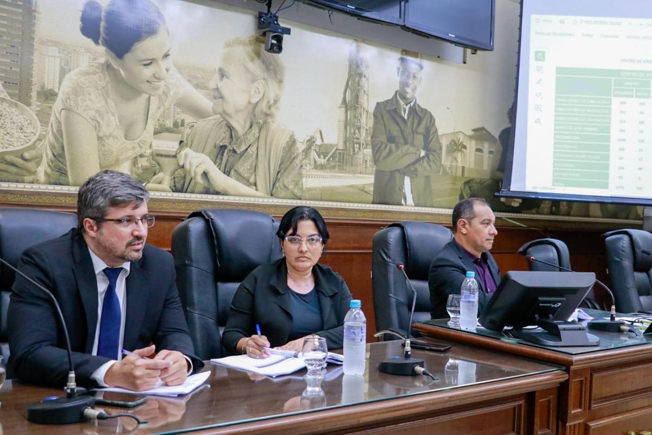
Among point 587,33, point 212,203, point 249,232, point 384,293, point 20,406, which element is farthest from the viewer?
point 587,33

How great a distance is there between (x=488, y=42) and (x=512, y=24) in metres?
0.51

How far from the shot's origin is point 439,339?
241 cm

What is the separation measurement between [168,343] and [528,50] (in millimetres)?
3824

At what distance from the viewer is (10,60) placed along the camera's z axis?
3027mm

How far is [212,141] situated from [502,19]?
269cm

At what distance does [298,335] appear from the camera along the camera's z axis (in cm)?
243

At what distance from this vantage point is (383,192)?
4.47 meters

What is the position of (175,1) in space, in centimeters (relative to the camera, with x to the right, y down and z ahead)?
(-80, -114, 353)

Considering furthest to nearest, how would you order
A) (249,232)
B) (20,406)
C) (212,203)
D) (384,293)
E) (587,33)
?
1. (587,33)
2. (212,203)
3. (384,293)
4. (249,232)
5. (20,406)

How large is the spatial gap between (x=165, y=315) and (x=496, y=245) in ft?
11.6

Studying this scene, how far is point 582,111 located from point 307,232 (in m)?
3.15

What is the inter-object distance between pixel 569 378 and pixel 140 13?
2672mm

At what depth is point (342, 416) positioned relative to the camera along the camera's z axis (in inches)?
56.4

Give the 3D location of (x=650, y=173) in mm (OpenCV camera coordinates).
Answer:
(2373, -320, 4863)

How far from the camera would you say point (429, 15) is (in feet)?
14.5

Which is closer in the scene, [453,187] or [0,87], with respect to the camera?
[0,87]

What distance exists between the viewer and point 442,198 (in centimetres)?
479

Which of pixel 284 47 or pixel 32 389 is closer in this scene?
pixel 32 389

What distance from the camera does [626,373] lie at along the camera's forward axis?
2.20m

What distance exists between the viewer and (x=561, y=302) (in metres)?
2.21

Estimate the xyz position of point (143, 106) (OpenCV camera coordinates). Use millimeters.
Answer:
(-940, -570, 3426)
